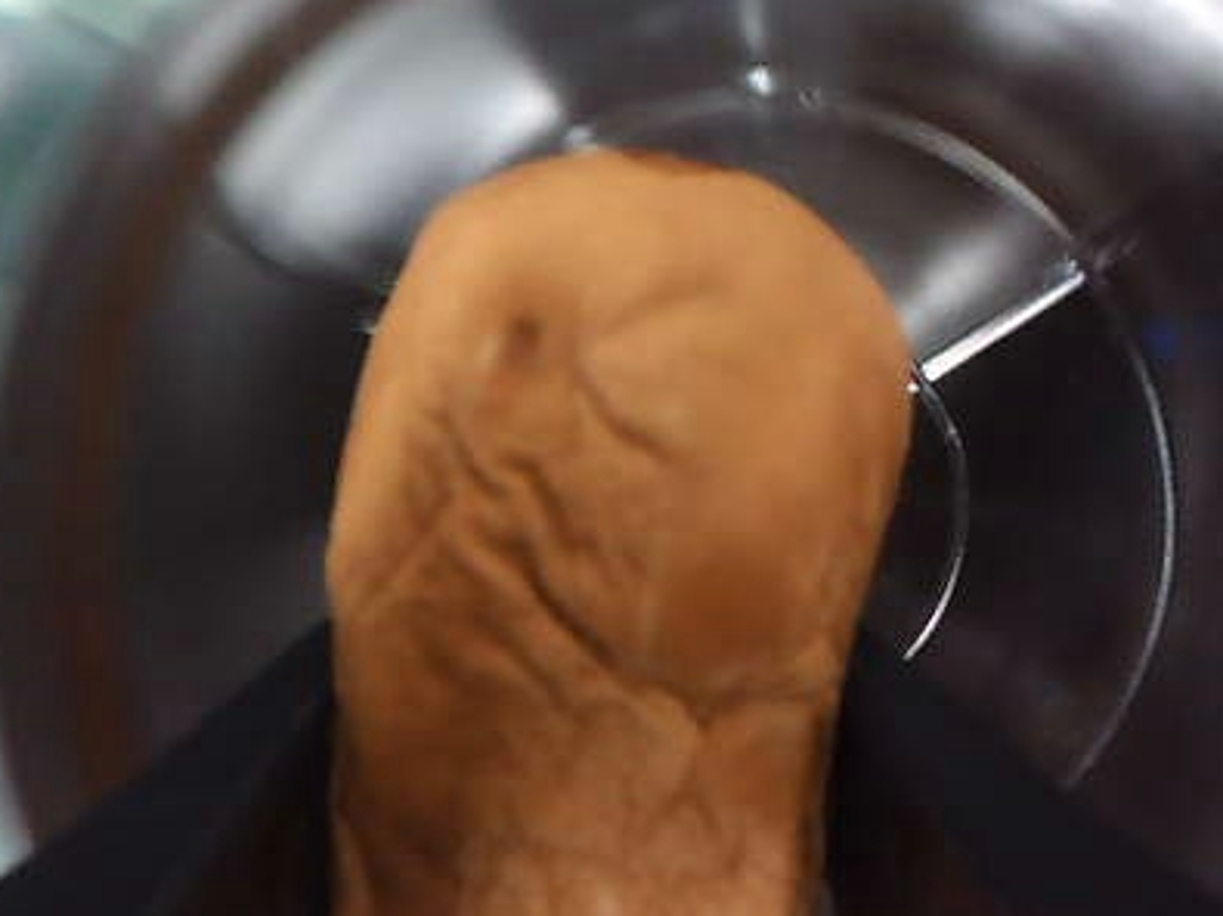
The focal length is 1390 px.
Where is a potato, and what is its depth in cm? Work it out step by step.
Position in the image: (605, 614)
Edges: (329, 591), (845, 677)
Size in the image = sqrt((845 - 329)^2 + (677 - 591)^2) = 523 px
Physical size ≈ 4.0 cm
Depth = focal length * physical size / size in the image = 1390 * 4.0 / 523 = 10.6 cm
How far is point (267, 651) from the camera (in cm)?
15.5
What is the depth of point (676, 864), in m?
0.10
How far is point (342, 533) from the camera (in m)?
0.11
